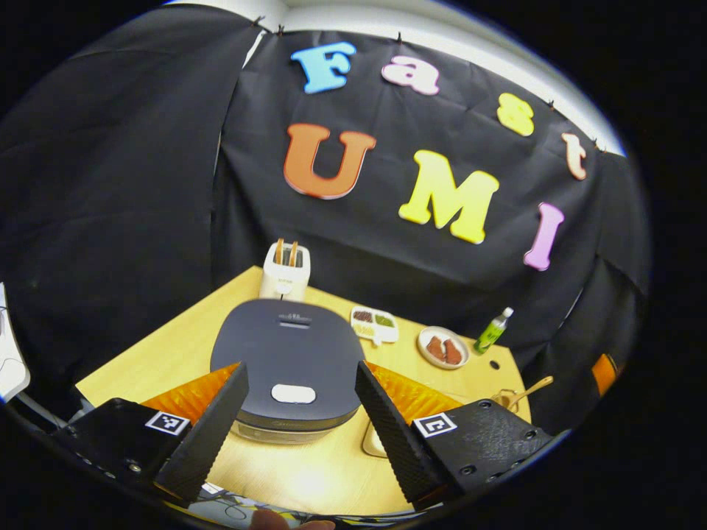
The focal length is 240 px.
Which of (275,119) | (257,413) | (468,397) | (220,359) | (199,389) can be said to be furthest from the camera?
(275,119)

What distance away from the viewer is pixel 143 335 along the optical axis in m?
0.63

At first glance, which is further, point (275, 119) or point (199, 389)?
point (275, 119)

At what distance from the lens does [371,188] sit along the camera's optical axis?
76.7 centimetres

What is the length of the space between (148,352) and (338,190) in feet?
2.58

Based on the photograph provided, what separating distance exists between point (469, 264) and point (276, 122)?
935mm

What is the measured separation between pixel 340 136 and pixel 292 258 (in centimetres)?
51.5

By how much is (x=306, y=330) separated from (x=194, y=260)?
0.75 metres

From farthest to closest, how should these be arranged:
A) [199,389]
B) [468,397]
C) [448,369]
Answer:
[448,369] > [468,397] > [199,389]

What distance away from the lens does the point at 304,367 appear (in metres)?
0.25

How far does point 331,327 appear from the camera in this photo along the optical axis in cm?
34.4

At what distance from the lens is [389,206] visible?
30.86 inches

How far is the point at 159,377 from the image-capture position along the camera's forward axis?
0.28 m

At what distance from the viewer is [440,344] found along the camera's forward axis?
26.05 inches

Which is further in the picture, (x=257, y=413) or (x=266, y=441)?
(x=266, y=441)

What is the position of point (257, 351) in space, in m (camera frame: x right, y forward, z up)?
(-0.111, 0.246, -0.119)

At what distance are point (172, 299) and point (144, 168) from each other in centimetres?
60.5

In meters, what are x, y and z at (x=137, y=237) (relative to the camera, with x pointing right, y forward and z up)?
(-0.690, 0.516, 0.107)

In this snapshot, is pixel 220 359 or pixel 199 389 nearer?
pixel 199 389

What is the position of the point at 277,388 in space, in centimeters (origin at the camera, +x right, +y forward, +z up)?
(-7.4, 20.5, -14.8)

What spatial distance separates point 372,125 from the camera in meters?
0.68

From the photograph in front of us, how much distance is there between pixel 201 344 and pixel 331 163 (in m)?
0.75

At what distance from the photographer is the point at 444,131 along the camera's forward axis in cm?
66.5
